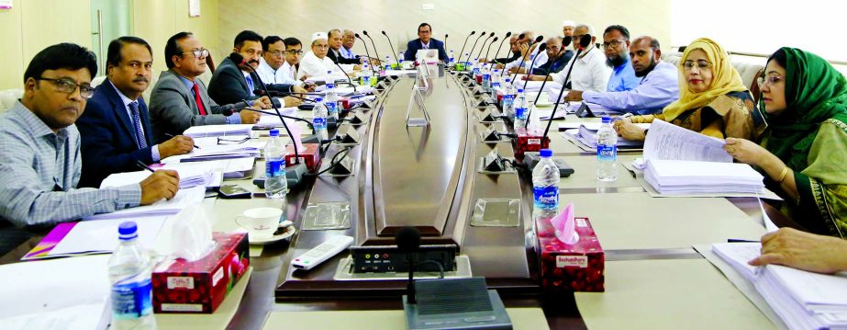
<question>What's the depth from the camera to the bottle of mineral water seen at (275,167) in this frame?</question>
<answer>3.130 meters</answer>
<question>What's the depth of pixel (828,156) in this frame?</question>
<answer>3.227 meters</answer>
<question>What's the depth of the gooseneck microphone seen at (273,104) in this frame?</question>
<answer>3.603 meters</answer>
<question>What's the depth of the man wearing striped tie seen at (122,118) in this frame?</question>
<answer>3.831 meters</answer>
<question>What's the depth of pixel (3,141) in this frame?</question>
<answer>2.927 meters</answer>
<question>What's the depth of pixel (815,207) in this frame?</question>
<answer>3.160 meters</answer>
